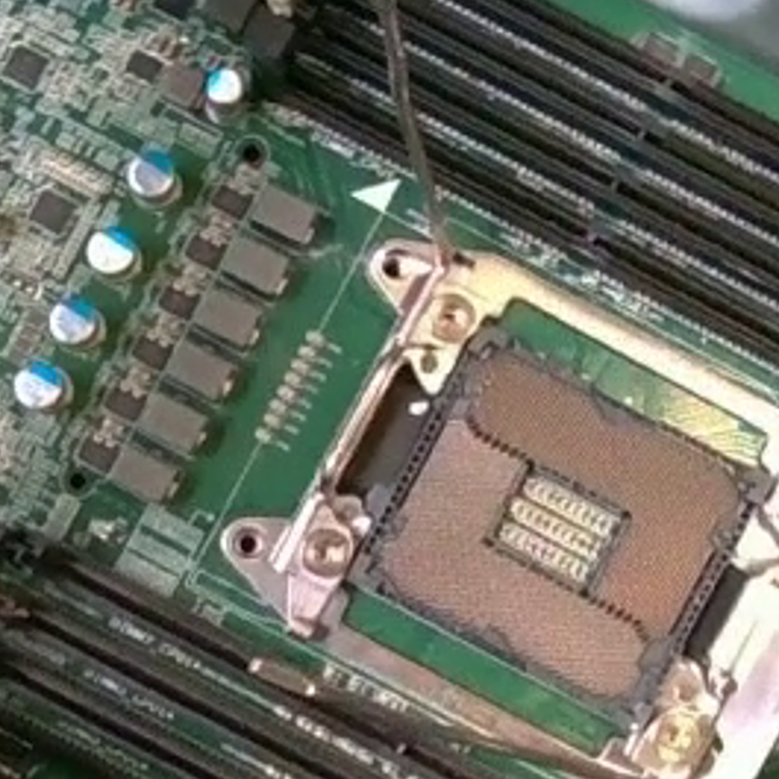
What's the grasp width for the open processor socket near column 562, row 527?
Roughly 5.9 centimetres.
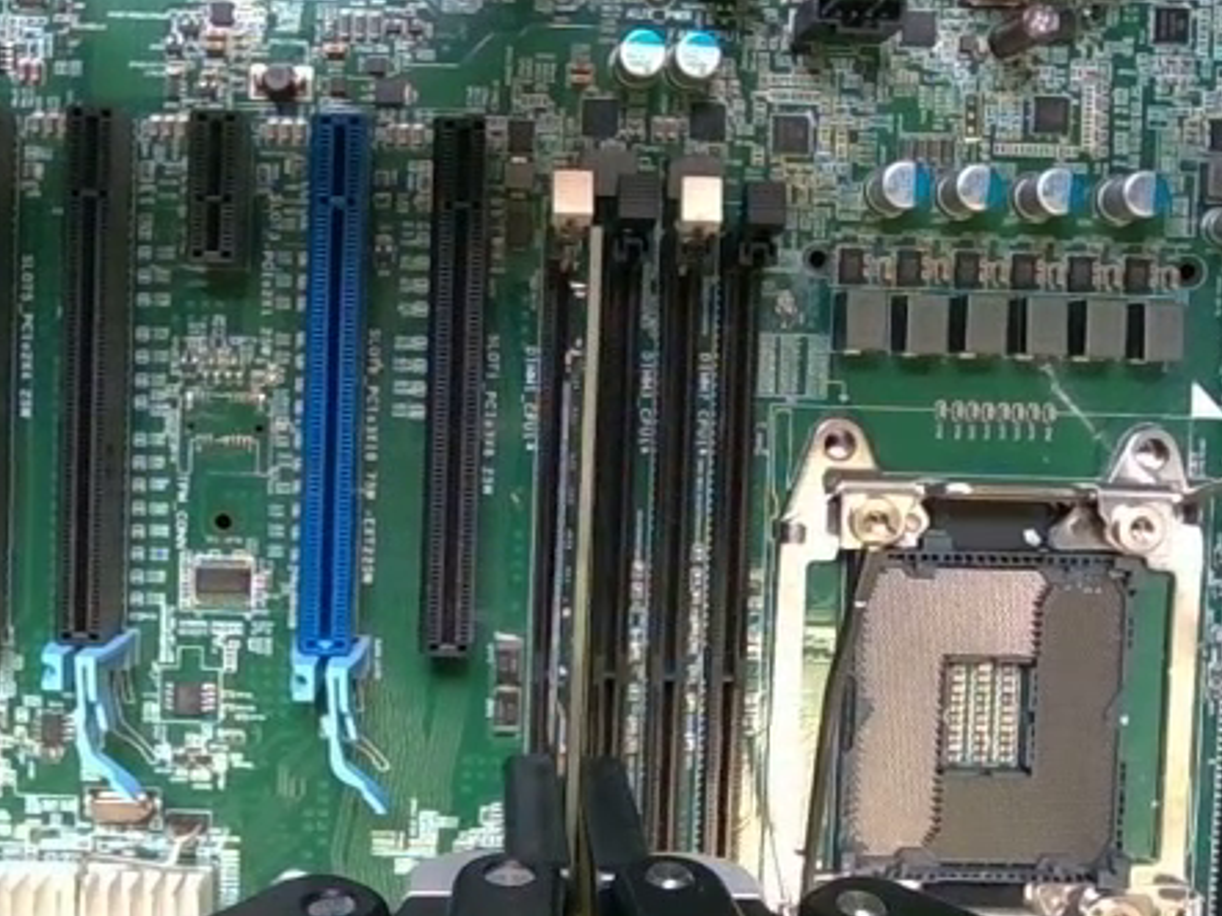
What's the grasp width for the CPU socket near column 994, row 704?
Roughly 5.2 centimetres.
